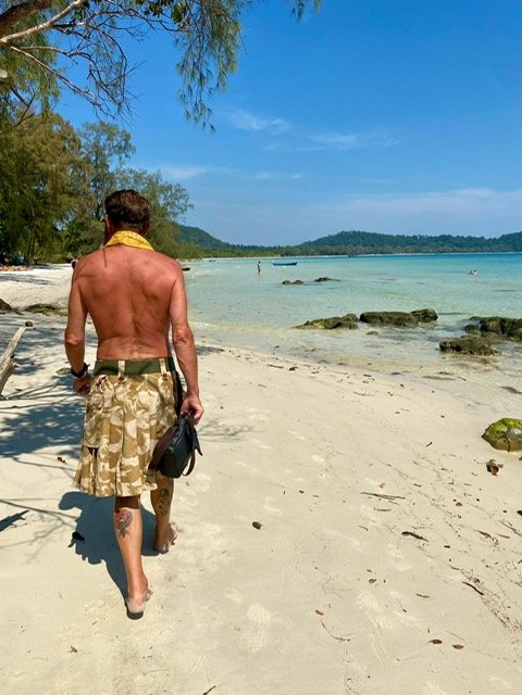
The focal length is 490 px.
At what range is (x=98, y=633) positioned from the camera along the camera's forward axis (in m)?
2.29

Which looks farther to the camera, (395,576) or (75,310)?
(395,576)

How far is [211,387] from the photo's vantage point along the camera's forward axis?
6.91 metres

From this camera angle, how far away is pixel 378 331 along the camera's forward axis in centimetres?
1678

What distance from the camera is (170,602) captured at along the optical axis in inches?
100

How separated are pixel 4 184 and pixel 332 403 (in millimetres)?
25618

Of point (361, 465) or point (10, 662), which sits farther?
point (361, 465)

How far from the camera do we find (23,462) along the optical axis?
3.90m

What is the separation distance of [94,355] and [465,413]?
19.0 feet

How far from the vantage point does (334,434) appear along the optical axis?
5.51 meters

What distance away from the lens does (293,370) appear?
29.6 ft

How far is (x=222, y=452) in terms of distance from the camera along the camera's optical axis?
4.64 m

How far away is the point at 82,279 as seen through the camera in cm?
229

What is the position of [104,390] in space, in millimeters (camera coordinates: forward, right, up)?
(2346, -752, -207)

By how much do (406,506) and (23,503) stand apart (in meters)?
2.87

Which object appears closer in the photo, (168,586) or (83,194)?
(168,586)

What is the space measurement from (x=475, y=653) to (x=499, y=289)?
3982 centimetres

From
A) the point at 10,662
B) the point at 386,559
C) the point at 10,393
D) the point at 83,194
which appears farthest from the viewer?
the point at 83,194

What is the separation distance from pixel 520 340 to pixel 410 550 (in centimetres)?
1415

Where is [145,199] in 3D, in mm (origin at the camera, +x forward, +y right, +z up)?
(2291, -545, 698)

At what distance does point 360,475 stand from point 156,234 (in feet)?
159

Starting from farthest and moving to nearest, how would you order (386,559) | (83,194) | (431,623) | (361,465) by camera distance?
1. (83,194)
2. (361,465)
3. (386,559)
4. (431,623)

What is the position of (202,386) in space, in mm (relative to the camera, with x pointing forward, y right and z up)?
(6887, -823, -546)
